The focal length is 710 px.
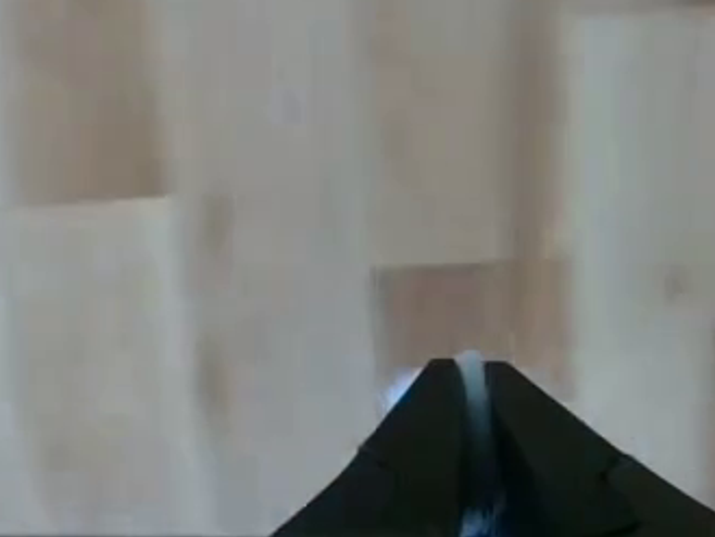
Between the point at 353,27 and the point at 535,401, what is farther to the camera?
the point at 353,27

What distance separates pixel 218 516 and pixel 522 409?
100mm

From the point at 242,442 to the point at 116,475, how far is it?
1.23 inches

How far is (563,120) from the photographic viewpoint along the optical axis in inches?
5.35

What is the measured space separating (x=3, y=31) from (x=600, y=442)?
14.2 centimetres

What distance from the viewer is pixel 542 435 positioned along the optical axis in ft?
0.257

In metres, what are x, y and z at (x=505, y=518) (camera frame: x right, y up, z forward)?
(0.018, -0.030, 0.083)

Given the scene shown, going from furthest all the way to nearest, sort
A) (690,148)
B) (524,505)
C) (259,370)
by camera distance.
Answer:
1. (259,370)
2. (690,148)
3. (524,505)

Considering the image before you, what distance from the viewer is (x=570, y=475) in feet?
0.225

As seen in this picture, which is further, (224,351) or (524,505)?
(224,351)

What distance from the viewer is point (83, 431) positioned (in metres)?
0.164

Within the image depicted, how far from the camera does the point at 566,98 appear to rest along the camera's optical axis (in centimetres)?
13.5

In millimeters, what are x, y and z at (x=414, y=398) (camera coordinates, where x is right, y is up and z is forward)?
(7, -17, 89)

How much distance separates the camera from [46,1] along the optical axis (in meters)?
0.148

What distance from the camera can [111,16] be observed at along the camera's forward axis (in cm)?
14.7

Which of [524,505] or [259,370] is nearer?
[524,505]

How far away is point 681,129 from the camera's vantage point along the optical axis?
0.133m

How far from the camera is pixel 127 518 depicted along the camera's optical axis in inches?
6.52

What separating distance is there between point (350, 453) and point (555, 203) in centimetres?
6.9

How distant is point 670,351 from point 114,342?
0.390 ft

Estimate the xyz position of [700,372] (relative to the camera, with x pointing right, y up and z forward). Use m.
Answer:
(0.071, -0.022, 0.140)

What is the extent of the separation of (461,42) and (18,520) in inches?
5.80

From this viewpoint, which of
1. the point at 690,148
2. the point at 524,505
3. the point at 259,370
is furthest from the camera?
the point at 259,370
